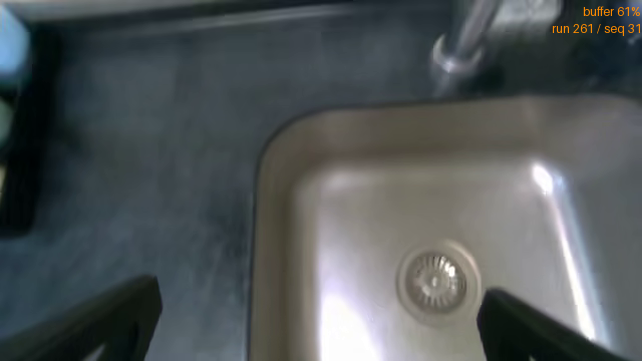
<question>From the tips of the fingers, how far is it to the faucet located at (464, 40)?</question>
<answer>32.9 cm.</answer>
